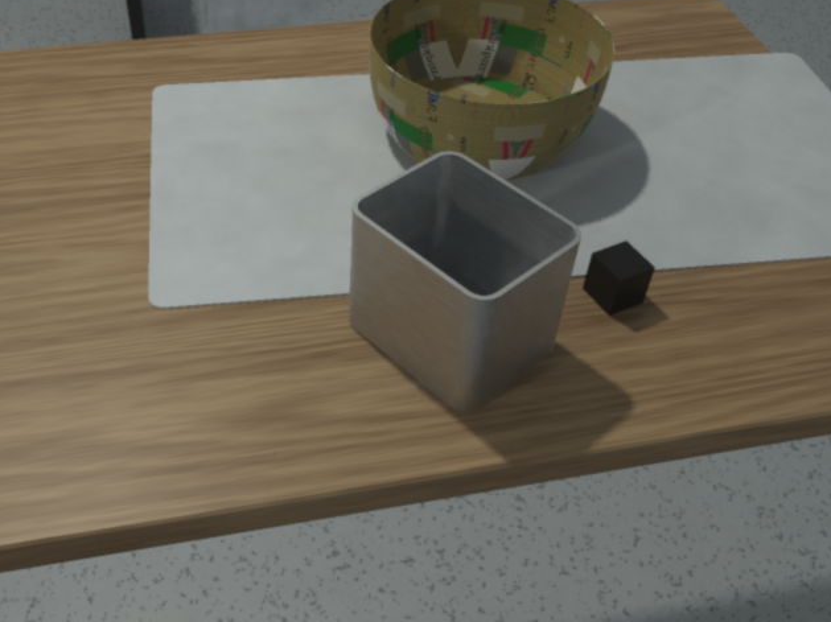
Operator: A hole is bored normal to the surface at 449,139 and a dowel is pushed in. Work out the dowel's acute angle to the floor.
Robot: 9°
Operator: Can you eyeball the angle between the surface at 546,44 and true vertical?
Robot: 12°
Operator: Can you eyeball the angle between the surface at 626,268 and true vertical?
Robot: 89°
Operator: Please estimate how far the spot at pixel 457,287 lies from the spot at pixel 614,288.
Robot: 6.7 in
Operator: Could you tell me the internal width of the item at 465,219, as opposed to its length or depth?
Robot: 3.7 in
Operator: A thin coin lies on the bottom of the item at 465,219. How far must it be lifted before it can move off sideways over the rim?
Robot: 3.9 in
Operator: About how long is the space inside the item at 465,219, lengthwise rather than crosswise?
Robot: 4.6 in
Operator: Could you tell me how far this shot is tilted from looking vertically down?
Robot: 45°
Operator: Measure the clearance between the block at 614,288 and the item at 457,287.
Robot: 2.1 in
